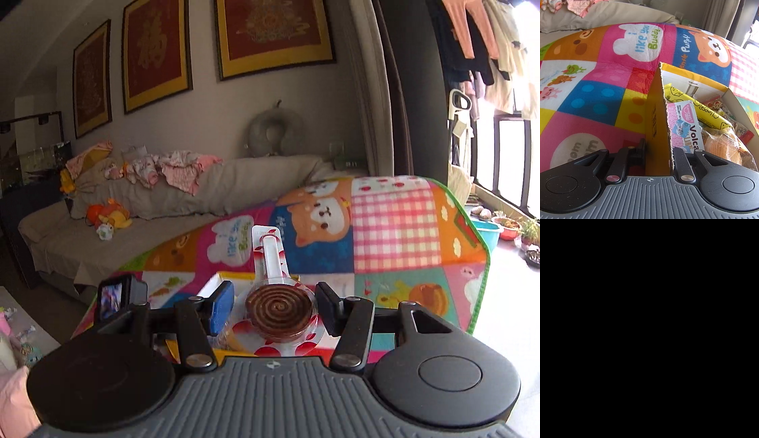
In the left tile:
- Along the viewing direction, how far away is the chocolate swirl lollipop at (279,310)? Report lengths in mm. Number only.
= 127
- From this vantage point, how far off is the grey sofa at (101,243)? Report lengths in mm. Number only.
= 1192
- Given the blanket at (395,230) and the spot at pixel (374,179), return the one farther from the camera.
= spot at pixel (374,179)
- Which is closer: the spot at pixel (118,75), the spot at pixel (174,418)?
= spot at pixel (174,418)
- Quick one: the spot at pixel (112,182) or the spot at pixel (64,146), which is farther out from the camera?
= spot at pixel (64,146)
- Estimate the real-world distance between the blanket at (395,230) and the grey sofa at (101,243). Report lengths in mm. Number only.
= 1425
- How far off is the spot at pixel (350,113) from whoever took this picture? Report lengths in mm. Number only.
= 1219
